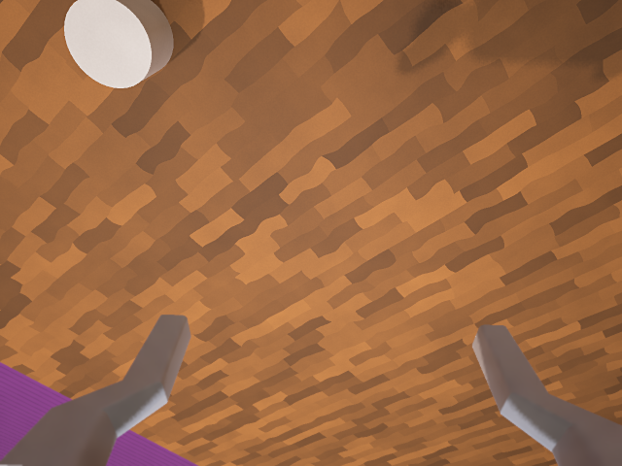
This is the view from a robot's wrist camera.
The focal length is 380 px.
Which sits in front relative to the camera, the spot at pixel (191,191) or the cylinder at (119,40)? cylinder at (119,40)
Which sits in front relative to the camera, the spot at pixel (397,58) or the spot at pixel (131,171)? spot at pixel (397,58)
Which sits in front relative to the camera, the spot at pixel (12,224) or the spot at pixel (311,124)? spot at pixel (311,124)
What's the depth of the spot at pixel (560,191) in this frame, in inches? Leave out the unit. 9.5
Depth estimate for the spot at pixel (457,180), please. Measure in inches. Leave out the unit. 9.3
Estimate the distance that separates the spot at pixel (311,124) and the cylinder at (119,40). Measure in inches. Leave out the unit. 4.0
